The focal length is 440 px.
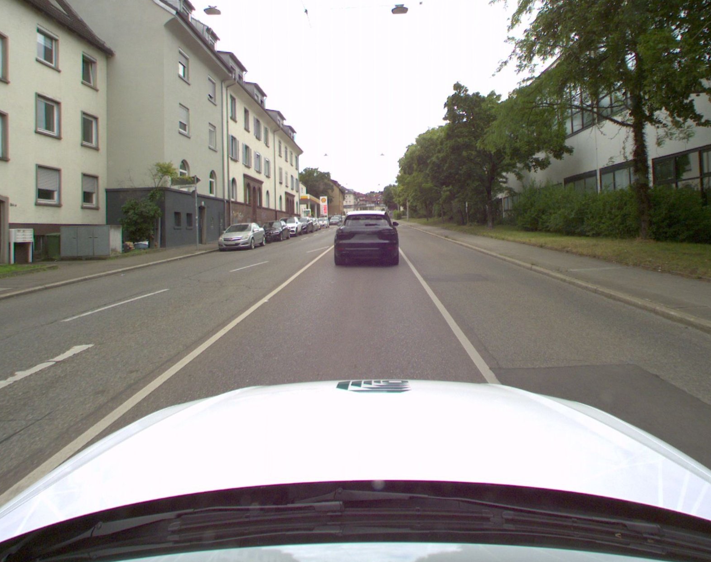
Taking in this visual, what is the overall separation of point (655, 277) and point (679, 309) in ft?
9.89

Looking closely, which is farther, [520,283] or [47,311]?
[520,283]

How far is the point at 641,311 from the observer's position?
22.2 feet

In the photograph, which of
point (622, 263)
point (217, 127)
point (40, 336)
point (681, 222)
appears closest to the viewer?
point (40, 336)

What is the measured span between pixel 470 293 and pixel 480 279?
1.73 metres

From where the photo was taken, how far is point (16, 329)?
22.9 feet

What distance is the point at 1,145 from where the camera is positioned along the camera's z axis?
16.0m

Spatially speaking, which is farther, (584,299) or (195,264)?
(195,264)

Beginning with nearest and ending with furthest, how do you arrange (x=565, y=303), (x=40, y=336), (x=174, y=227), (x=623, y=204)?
(x=40, y=336), (x=565, y=303), (x=623, y=204), (x=174, y=227)

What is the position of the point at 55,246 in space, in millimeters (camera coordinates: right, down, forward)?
(-12033, -1439, 17974)

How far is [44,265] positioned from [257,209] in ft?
81.8

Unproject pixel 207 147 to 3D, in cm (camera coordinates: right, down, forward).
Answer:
(-950, -849, 2750)

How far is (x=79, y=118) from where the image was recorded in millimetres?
19935

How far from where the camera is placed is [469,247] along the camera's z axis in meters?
19.3

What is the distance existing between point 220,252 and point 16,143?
891 centimetres

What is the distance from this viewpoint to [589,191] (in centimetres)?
2144

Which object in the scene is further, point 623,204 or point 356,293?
point 623,204

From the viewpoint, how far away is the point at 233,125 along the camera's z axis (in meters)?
32.5

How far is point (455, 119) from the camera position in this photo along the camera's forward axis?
92.4 ft

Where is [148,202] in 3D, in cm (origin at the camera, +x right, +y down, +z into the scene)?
(-963, -365, 2041)

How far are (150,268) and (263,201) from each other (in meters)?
27.0

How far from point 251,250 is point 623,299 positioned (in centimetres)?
1671

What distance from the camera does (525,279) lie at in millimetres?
10020
